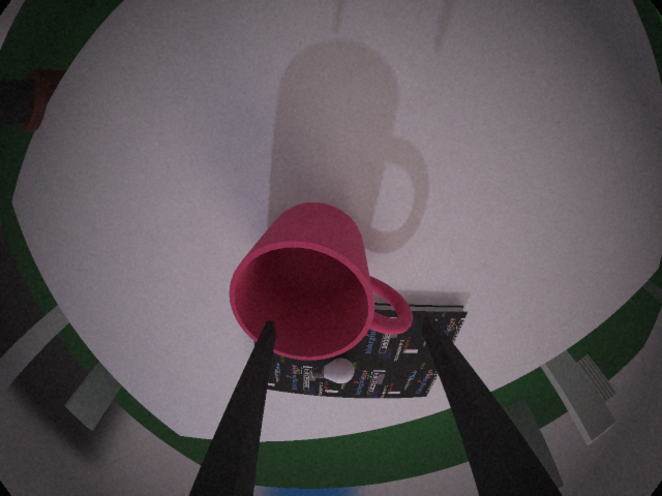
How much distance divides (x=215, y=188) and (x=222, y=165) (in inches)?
0.74

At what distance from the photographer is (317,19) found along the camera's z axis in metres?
0.123

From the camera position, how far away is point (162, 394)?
0.310 meters

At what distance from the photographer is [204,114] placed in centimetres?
15.2

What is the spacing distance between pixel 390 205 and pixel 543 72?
0.186 m

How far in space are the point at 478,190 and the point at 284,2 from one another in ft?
0.663

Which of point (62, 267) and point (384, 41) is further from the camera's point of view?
point (62, 267)

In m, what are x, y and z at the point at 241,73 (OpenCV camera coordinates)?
(-0.063, -0.123, 0.140)

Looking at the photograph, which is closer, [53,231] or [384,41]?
[384,41]

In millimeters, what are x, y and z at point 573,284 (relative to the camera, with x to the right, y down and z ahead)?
(283, 43, 194)

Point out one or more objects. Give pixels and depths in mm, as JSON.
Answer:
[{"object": "book", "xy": [375, 361], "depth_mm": 223}, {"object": "bulb", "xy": [335, 371], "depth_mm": 203}, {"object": "mug", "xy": [312, 285], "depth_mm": 199}]

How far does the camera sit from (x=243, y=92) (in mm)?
146

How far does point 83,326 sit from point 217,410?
28.1 cm

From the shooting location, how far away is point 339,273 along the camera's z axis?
19.3 centimetres

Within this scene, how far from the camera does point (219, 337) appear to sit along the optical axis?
23.6 centimetres

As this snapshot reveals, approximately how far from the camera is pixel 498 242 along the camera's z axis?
18.1cm

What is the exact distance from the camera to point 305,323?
163mm

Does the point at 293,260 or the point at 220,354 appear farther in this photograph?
the point at 220,354
